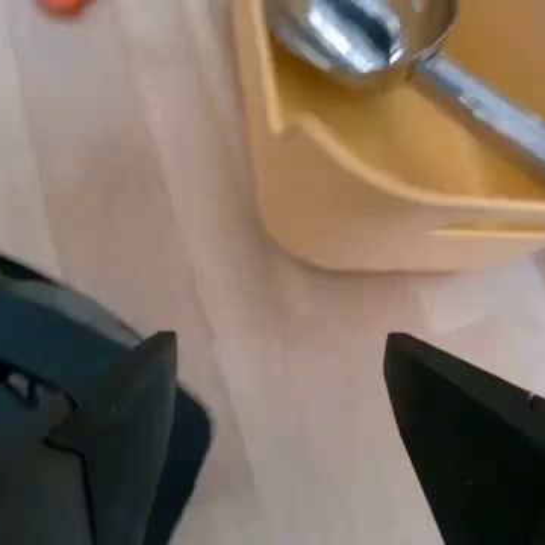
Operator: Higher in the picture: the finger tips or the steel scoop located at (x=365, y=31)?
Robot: the steel scoop located at (x=365, y=31)
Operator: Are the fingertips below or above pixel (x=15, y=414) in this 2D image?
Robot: above
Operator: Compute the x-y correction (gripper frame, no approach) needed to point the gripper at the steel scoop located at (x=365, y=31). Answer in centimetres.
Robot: 4.2 right, 7.7 up
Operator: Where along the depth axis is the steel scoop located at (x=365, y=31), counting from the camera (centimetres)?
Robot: 20.8
